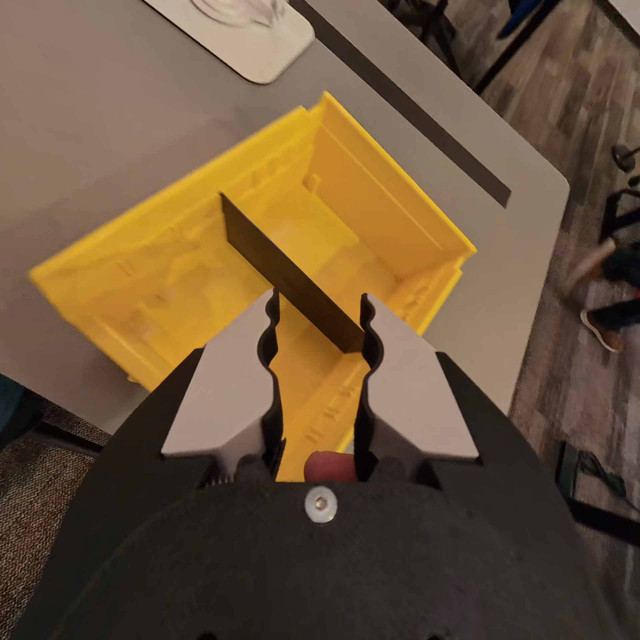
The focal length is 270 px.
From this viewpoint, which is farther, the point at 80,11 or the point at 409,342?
the point at 80,11

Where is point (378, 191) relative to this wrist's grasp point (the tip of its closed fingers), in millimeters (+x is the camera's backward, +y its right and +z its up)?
(-135, 63, 123)

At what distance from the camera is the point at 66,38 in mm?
293

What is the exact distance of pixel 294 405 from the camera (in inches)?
11.06

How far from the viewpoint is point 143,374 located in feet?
0.657

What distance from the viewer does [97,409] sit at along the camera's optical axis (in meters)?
0.232

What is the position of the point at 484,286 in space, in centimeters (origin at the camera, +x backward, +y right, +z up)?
(-40.7, 25.0, 5.1)

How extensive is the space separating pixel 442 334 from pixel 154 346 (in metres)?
0.340

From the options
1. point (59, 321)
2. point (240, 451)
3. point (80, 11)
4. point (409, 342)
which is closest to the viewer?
point (240, 451)

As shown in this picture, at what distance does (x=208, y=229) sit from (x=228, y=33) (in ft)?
1.030

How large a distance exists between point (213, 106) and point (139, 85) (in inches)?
3.10

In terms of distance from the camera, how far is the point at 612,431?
143.1 cm

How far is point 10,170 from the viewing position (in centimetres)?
25.0

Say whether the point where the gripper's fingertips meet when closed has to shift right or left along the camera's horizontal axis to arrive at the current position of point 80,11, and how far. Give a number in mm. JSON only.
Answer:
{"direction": "left", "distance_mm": 272}

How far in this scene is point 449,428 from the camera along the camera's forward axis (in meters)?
0.068

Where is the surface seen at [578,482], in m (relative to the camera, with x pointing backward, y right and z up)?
(-1.283, 1.235, -0.775)

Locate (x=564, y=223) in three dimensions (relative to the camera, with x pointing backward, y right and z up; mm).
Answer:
(-1715, 1560, 619)

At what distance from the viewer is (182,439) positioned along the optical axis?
0.211 feet

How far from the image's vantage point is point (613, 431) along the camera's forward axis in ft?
4.696

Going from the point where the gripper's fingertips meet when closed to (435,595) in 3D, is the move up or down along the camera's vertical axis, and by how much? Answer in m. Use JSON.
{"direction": "down", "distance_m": 0.056}

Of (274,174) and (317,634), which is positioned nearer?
(317,634)

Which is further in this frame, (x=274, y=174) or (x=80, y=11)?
(x=80, y=11)

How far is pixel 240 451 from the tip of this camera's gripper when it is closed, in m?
0.101

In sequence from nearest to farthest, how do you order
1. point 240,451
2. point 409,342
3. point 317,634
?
point 317,634, point 240,451, point 409,342

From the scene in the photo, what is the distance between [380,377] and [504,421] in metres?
0.033

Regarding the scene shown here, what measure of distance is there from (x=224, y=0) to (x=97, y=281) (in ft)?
1.421

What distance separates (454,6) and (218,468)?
297.6 centimetres
